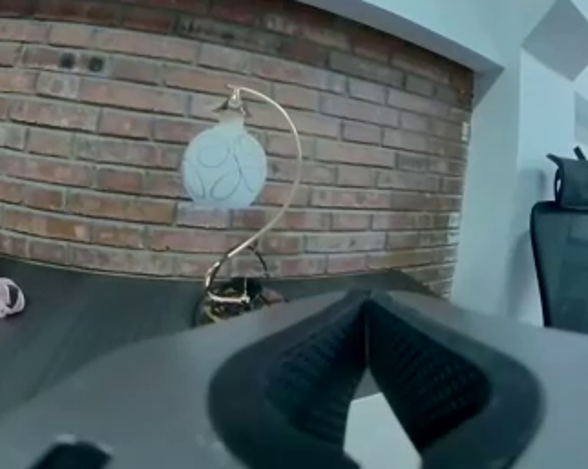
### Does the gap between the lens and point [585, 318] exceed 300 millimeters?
yes

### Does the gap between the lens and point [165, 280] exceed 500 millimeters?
yes

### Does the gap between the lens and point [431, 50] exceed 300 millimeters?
yes

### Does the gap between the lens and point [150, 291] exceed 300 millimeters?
yes

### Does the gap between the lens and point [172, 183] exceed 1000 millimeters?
no

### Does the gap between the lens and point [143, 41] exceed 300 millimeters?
yes

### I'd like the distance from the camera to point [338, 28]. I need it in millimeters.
564

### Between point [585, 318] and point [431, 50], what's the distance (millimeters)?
926

